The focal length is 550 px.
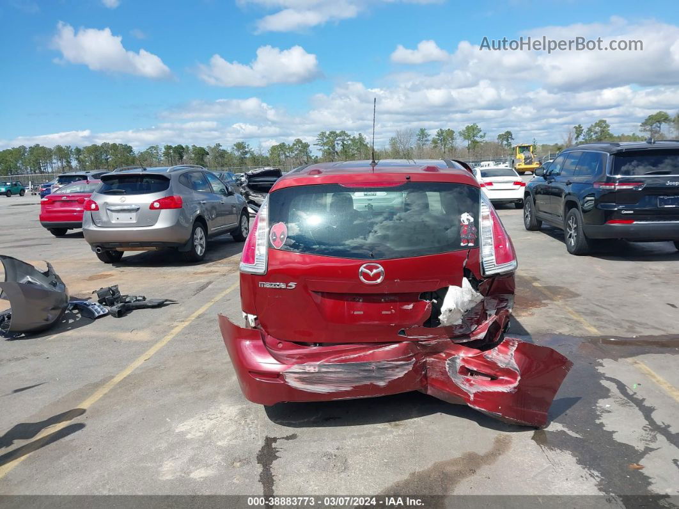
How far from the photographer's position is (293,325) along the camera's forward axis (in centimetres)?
366

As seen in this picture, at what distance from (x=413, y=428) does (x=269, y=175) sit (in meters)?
16.5

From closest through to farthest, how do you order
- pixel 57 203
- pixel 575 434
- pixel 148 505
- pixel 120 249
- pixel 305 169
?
pixel 148 505
pixel 575 434
pixel 305 169
pixel 120 249
pixel 57 203

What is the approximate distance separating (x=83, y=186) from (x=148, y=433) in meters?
14.2

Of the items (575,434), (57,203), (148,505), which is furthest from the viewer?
(57,203)

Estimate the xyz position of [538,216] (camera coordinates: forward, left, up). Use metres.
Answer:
(12.38, -4.50, 0.87)

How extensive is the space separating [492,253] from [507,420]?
3.56ft

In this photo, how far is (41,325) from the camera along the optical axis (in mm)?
6129

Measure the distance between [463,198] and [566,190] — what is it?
7306 millimetres

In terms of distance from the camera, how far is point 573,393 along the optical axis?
411 centimetres

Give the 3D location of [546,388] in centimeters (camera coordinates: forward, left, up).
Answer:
(350, -133, -86)

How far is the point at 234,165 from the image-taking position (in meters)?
74.7

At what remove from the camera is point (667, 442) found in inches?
133

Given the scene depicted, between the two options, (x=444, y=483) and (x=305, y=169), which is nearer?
(x=444, y=483)

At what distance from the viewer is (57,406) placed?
13.9ft

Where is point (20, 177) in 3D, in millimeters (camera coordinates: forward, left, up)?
(72750, 42539, 10220)

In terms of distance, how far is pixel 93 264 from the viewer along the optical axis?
34.8 ft

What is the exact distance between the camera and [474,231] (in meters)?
3.71

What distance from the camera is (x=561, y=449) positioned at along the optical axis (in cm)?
333

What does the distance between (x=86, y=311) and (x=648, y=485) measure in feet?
20.3

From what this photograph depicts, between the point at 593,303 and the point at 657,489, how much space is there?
4.01 meters
